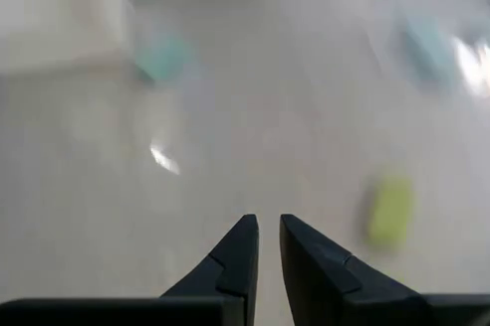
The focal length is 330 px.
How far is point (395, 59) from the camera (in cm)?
36.0
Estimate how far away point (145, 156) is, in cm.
31.2
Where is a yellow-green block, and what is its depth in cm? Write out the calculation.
Pixel: (391, 210)
Endpoints: (373, 207), (412, 215)
Size in the image = √((412 - 373)² + (215 - 207)²) = 40 px
Physical size ≈ 3.3 cm
Depth = focal length · physical size / size in the image = 330 · 3.3 / 40 = 27.2 cm
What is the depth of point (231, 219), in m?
0.279
